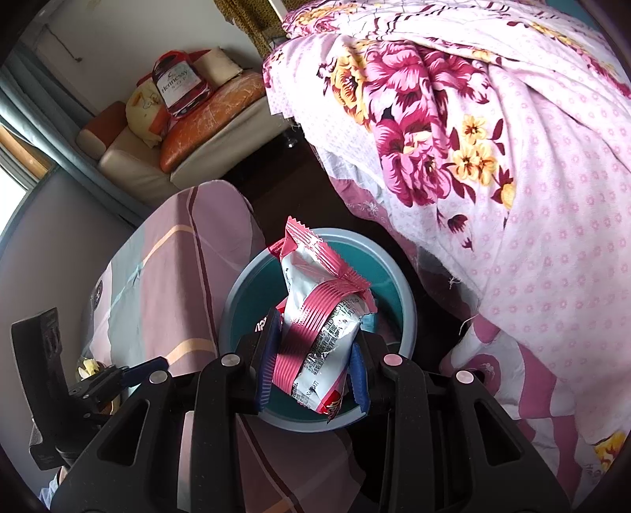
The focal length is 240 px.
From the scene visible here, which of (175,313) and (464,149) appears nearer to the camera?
(464,149)

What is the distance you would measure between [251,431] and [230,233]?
392 mm

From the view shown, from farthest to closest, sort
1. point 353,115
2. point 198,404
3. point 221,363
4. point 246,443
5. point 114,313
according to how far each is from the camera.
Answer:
point 114,313 → point 353,115 → point 246,443 → point 221,363 → point 198,404

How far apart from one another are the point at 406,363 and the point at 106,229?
134.2 cm

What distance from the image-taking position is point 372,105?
0.202 metres

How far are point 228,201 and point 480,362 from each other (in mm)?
607

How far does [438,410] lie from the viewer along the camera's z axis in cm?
6.3

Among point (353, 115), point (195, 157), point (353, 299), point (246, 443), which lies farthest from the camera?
point (195, 157)

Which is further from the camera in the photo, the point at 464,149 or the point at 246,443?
the point at 246,443

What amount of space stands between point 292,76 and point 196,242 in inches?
13.47

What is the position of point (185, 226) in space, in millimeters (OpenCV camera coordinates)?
(-216, -49, 375)

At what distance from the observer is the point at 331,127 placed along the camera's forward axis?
0.342 meters

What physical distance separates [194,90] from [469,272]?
140.2 cm

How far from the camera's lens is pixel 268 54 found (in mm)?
1099

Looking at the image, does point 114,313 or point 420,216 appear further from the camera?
point 114,313

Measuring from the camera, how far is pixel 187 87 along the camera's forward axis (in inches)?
36.91

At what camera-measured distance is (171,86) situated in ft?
3.000

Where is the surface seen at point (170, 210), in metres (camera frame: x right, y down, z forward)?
(-0.270, -0.085, 0.403)

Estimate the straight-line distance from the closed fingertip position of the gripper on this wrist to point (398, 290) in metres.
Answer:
0.130

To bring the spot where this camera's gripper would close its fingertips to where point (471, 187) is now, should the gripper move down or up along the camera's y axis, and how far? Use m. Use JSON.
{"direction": "up", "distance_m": 0.088}

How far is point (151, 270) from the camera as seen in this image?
336mm

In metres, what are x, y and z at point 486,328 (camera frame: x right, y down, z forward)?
(0.161, 0.068, 0.173)

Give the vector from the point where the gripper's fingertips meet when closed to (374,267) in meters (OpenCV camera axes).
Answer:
(0.072, -0.022, 0.148)

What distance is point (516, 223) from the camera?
10.9 centimetres

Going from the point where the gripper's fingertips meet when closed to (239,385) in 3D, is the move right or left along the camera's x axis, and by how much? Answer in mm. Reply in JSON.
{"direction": "left", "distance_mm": 25}

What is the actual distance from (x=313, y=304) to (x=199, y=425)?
2.72 inches

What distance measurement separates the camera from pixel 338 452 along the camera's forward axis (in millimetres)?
277
